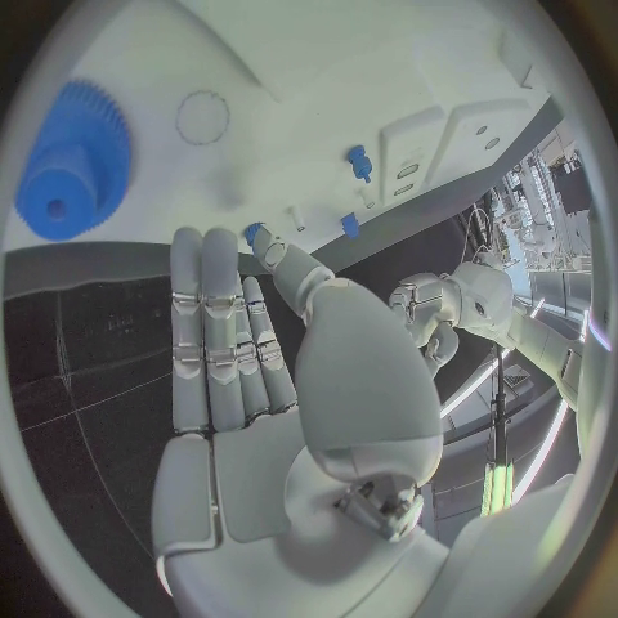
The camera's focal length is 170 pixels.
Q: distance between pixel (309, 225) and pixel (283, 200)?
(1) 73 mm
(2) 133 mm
(1) 73 mm
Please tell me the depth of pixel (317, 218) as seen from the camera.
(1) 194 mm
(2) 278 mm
(1) 194 mm
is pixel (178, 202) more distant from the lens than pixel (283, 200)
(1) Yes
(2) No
(2) No
